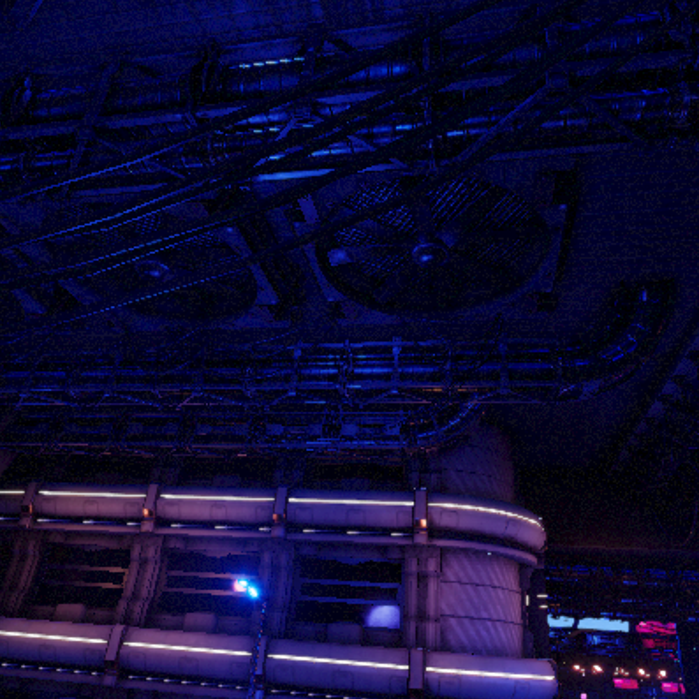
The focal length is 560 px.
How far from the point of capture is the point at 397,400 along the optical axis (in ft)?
46.0

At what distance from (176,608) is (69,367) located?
33.1ft

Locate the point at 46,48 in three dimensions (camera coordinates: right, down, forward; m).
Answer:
(-4.83, -4.84, 9.07)

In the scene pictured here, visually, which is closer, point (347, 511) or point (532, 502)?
point (347, 511)

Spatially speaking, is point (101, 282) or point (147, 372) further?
point (147, 372)

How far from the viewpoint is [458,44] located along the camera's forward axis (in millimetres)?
5842

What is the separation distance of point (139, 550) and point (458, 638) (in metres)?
11.5

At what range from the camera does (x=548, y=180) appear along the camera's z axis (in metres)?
8.85

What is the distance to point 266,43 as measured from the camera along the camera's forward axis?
251 inches

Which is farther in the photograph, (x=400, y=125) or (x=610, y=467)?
(x=610, y=467)

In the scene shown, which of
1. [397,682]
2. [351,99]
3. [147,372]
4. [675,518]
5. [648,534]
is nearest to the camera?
[351,99]

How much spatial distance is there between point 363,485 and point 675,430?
38.0 feet

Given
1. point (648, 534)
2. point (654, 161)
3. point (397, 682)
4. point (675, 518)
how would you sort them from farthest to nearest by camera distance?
1. point (648, 534)
2. point (675, 518)
3. point (397, 682)
4. point (654, 161)

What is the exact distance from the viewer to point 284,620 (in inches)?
735

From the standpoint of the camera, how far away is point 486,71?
5.78 metres

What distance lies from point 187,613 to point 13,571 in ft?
24.0

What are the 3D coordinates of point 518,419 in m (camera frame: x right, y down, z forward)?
(6.54, 2.68, 21.52)

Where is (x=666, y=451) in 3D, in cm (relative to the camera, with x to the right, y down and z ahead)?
(1086, 347, 1899)

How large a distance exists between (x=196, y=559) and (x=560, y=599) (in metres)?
18.5

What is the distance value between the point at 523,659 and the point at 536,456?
959 centimetres

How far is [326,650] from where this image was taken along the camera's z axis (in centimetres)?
1735

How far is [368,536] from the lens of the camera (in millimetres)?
18879

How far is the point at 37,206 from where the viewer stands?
10.8 meters
